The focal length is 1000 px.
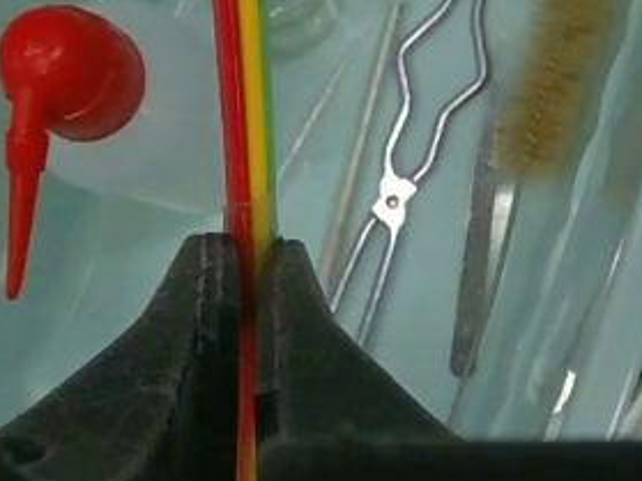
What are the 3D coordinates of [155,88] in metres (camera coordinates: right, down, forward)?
(-0.047, -0.043, 0.277)

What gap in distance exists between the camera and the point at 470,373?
363 mm

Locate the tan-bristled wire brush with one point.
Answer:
[564, 51]

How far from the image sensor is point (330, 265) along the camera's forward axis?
37.5 cm

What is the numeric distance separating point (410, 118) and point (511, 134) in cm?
3.8

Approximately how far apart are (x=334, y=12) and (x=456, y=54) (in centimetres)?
4.8

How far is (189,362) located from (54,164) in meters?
0.20

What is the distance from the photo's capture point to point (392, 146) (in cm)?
37.1

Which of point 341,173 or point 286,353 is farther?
point 341,173

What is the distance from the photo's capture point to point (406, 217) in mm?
370

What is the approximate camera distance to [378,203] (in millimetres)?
371

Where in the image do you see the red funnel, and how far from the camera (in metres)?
(58, 84), 0.242 metres

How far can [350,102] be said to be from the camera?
377 millimetres

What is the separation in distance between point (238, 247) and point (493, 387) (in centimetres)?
24.0

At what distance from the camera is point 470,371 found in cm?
36.3

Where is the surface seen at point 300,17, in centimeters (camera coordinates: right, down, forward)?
(-0.8, -8.0, 35.3)

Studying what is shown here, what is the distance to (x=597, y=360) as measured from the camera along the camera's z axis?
222 millimetres
